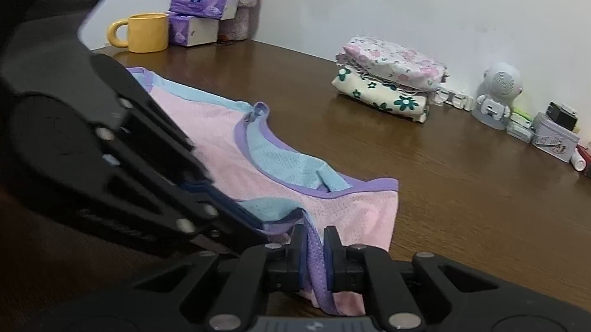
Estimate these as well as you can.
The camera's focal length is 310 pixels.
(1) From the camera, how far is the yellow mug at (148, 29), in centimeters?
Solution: 52.6 cm
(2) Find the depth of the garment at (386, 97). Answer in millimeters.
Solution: 453 mm
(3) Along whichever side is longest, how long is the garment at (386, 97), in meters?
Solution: 0.155 m
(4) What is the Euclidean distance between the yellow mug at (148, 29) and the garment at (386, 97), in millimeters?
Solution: 492 mm
